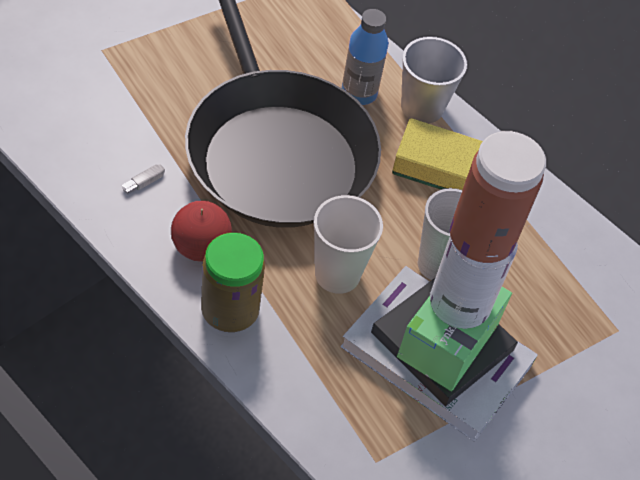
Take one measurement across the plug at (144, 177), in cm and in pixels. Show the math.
Actual size ≈ 5.7 cm
Opposite edges: (123, 190), (163, 167)
Size in the image = √((163 - 123)² + (190 - 167)²) = 46 px
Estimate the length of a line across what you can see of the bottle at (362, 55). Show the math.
Actual size ≈ 4.7 cm
Opposite edges: (348, 52), (384, 60)
Size in the image = √((384 - 348)² + (60 - 52)²) = 37 px
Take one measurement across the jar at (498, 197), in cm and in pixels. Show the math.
Actual size ≈ 6.3 cm
Opposite edges: (464, 186), (531, 208)
Size in the image = √((531 - 464)² + (208 - 186)²) = 71 px
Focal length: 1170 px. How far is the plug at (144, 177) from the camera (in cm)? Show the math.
Depth = focal length · actual size / size in the image = 1170 · 5.7 / 46 = 145.0 cm
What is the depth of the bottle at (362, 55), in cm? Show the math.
Depth = focal length · actual size / size in the image = 1170 · 4.7 / 37 = 148.6 cm
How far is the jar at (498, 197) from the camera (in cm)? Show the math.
Depth = focal length · actual size / size in the image = 1170 · 6.3 / 71 = 103.8 cm
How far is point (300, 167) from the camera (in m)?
1.460
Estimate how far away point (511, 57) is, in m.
2.900
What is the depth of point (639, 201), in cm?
267.9
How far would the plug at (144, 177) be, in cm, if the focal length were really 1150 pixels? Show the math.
Depth = focal length · actual size / size in the image = 1150 · 5.7 / 46 = 142.5 cm
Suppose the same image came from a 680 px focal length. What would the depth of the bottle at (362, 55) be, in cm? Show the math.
Depth = focal length · actual size / size in the image = 680 · 4.7 / 37 = 86.4 cm
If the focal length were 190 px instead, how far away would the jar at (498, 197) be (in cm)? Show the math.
Depth = focal length · actual size / size in the image = 190 · 6.3 / 71 = 16.9 cm
